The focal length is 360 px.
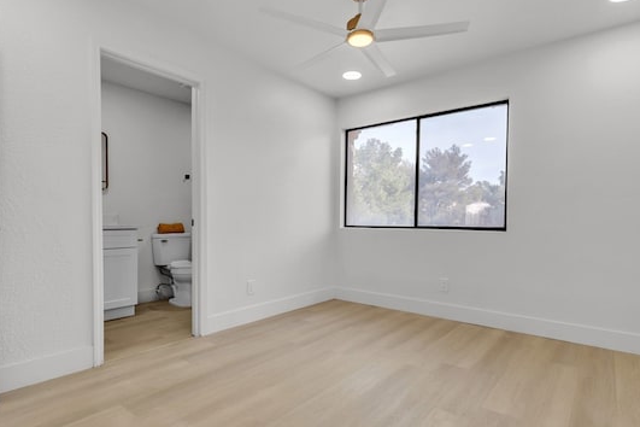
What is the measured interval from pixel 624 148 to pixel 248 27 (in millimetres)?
2977

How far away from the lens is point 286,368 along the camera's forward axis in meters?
2.32

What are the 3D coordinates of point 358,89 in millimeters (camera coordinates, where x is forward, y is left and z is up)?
(4055, -443, 1412)

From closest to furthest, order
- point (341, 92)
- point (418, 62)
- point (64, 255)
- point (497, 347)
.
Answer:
point (64, 255) < point (497, 347) < point (418, 62) < point (341, 92)

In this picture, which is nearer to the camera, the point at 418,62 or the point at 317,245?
the point at 418,62

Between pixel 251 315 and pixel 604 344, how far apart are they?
113 inches

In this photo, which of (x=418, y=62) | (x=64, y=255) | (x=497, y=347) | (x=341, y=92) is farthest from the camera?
(x=341, y=92)

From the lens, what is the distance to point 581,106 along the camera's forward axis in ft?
9.13

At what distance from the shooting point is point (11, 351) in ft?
6.56

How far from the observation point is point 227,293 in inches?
124

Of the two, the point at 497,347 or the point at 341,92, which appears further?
the point at 341,92

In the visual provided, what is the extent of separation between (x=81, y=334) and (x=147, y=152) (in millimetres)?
2623

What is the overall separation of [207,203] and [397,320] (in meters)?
2.07

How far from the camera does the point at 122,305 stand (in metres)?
3.53

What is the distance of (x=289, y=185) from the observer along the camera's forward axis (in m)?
3.80

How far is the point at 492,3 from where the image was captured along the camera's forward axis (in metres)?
2.38

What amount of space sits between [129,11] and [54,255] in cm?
171

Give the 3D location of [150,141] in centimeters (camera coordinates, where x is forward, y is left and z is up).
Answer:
(435, 207, 87)

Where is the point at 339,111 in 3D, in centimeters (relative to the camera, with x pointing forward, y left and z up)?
(438, -24, 126)

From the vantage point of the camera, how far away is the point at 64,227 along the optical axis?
219 cm

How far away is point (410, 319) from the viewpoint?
137 inches

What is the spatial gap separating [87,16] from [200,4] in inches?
28.0

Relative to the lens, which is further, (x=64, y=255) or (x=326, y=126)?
(x=326, y=126)
